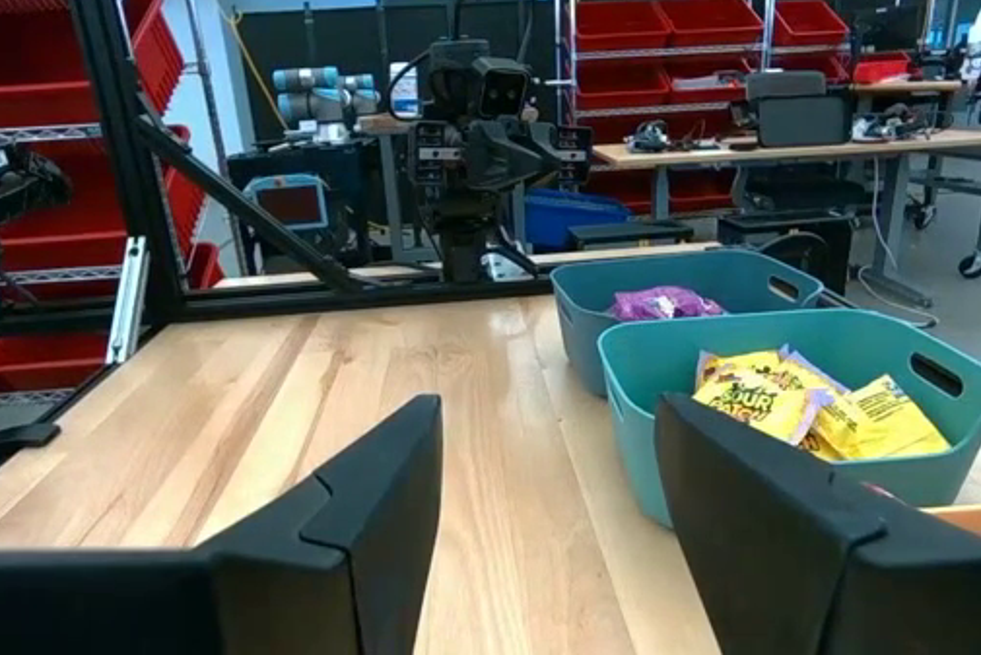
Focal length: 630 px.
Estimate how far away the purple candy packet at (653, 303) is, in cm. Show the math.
Real size ≈ 8.4 cm
Opposite edges: (612, 306), (711, 299)
Size in the image = sqrt((711 - 612)^2 + (306 - 299)^2) = 99 px
Depth = focal length * real size / size in the image = 630 * 8.4 / 99 = 53.5 cm
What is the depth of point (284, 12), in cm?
352.3
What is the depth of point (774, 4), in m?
3.577
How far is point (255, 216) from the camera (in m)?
0.757
